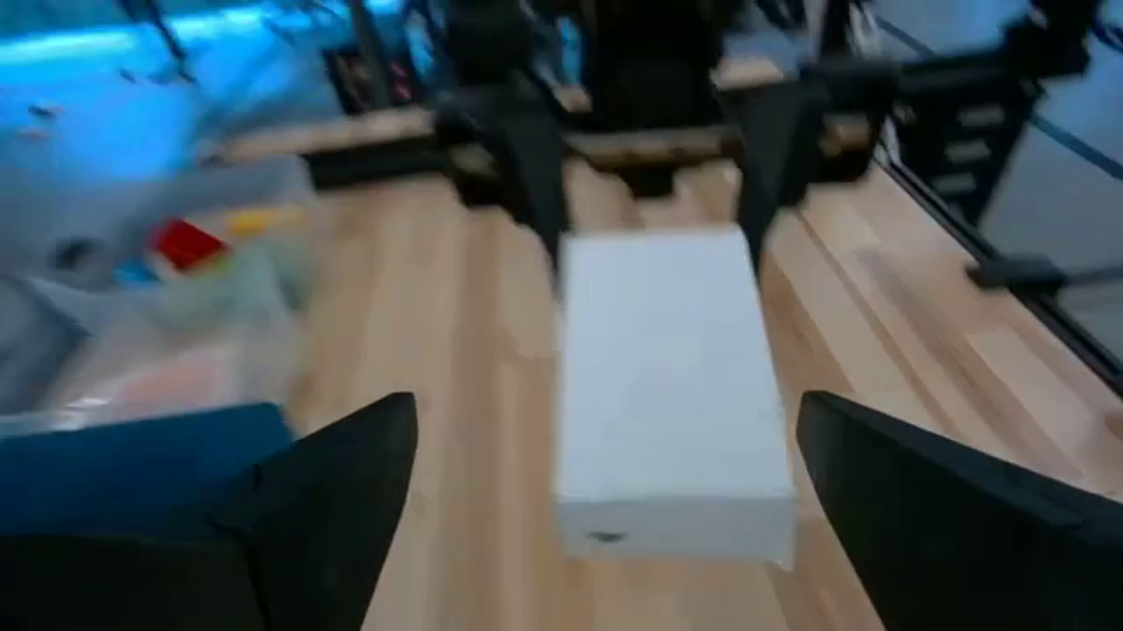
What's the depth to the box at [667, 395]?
It's about 0.154 meters away.

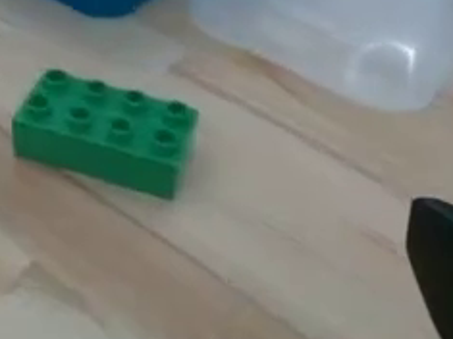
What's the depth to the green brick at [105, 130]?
It's about 0.233 meters away.

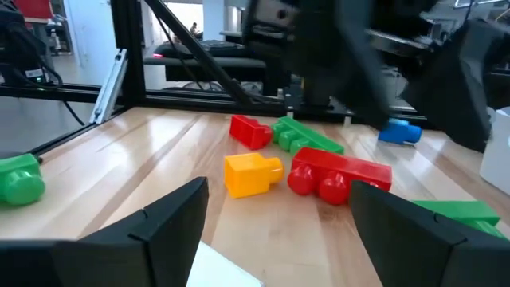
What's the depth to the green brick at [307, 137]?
It's about 0.329 meters away.

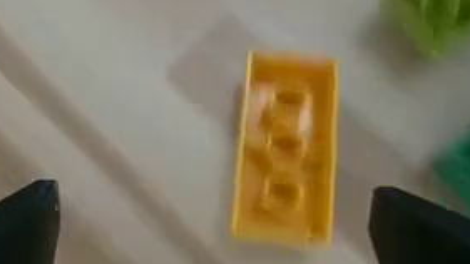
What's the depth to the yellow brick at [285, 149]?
It's about 0.186 meters away.

